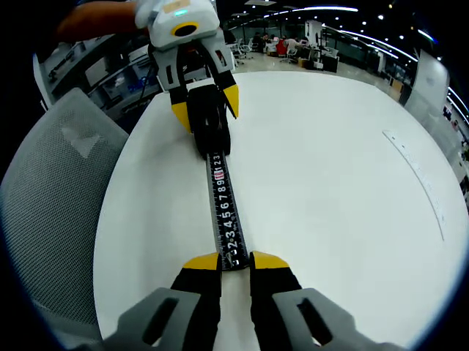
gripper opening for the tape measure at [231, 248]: 1.0in
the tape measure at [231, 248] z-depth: 4.9in
